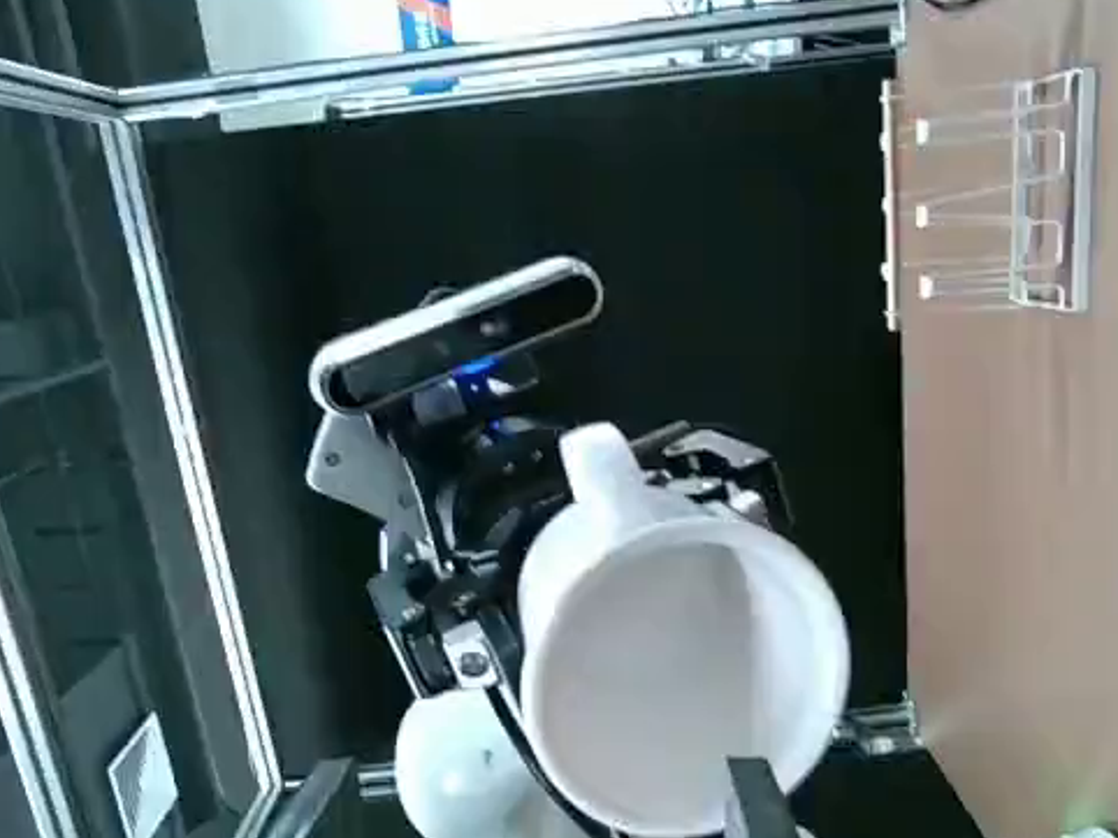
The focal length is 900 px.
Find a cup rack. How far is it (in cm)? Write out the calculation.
Pixel: (989, 189)
Edge pixels: (996, 84), (996, 307)
Size in pixels = 307 − 84 = 223 px
Physical size ≈ 25.2 cm
Depth = focal length × physical size ÷ size in pixels = 900 × 25.2 ÷ 223 = 101.7 cm
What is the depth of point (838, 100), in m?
1.318
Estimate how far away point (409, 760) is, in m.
0.631
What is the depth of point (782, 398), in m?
1.426
